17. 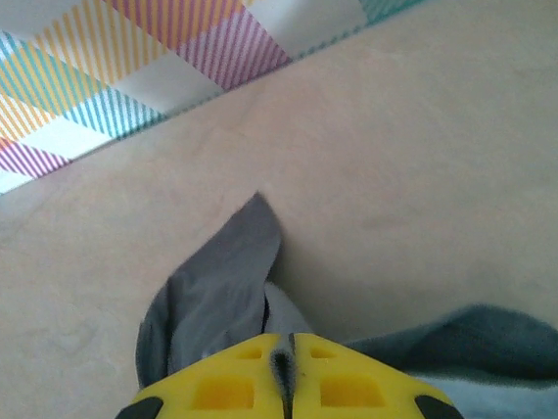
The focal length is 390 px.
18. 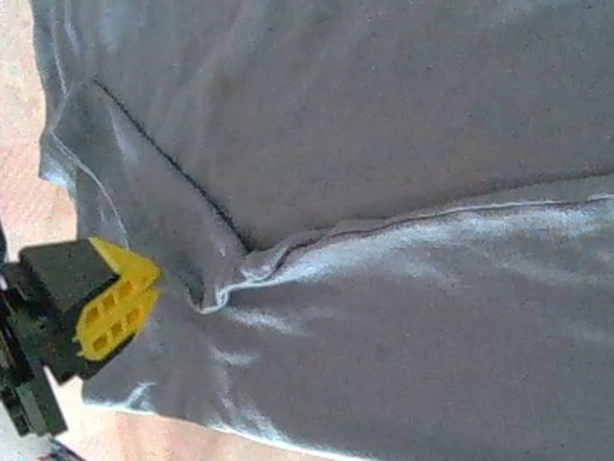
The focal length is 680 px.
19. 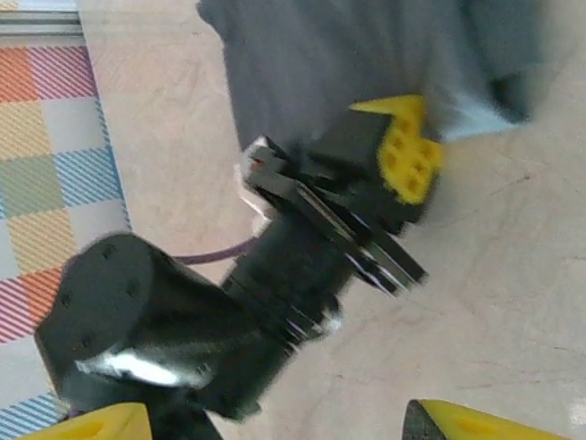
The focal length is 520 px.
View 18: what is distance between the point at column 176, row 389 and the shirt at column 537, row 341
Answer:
29.7 cm
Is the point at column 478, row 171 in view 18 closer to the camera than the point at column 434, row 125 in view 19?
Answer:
yes
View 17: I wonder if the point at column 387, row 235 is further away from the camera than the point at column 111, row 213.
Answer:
no
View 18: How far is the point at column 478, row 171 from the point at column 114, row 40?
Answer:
28.5 cm
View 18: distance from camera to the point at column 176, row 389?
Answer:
47.0 cm
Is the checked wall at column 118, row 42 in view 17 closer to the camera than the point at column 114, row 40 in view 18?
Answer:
yes
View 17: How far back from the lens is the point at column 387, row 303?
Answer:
31.8 cm
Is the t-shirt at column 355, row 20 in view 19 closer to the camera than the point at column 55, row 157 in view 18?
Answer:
yes
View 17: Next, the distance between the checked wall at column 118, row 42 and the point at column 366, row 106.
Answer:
23.4 cm
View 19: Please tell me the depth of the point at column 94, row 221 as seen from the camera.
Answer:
81.0 cm
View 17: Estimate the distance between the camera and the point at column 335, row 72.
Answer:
37.2 cm
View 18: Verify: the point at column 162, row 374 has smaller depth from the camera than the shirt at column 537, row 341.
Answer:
no
